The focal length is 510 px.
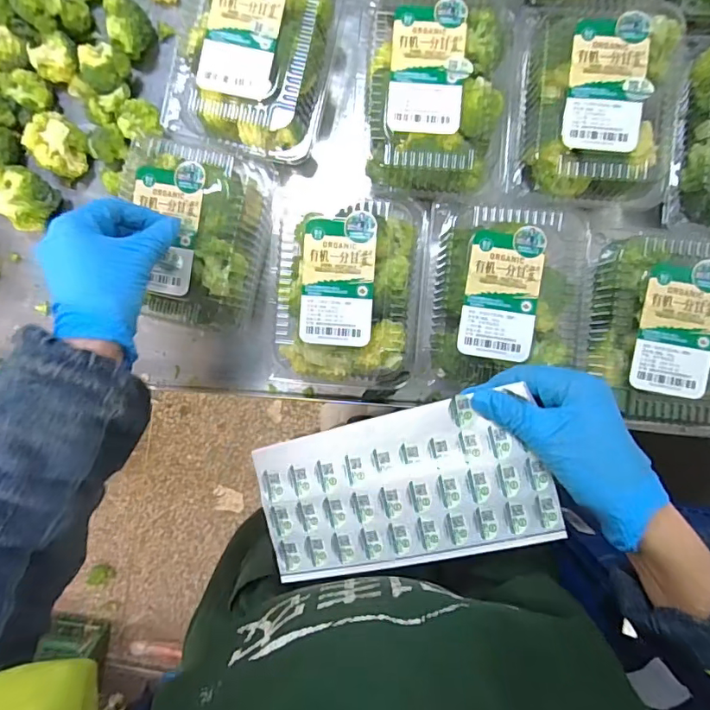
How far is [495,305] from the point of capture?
42.3 cm

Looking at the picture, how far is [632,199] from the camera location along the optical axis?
48.1cm

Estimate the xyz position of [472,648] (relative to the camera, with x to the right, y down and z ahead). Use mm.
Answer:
(55, 137, 238)

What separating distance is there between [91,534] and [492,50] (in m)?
1.558

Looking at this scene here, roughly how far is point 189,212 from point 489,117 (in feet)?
0.877

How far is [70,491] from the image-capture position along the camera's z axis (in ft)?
1.027

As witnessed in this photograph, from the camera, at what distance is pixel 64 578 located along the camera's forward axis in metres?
0.331

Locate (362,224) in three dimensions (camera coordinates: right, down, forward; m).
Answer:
(0.006, -0.110, 0.431)

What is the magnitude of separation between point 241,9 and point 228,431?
118.1 centimetres

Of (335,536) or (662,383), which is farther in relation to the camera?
(662,383)

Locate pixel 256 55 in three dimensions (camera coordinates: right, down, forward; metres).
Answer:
(-0.083, -0.254, 0.439)

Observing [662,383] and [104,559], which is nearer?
[662,383]

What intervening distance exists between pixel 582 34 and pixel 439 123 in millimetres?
137

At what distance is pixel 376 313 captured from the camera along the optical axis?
0.446 m

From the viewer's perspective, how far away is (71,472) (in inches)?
12.32

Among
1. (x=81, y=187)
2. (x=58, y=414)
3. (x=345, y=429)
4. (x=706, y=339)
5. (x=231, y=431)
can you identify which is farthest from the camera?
(x=231, y=431)

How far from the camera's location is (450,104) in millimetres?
428

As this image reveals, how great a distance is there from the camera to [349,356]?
45.6 centimetres

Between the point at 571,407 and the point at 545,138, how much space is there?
27.2 cm

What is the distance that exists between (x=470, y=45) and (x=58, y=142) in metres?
0.403

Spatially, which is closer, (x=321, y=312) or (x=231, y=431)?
(x=321, y=312)

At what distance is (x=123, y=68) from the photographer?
20.81 inches

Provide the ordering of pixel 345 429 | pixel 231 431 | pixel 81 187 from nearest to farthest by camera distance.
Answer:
1. pixel 345 429
2. pixel 81 187
3. pixel 231 431
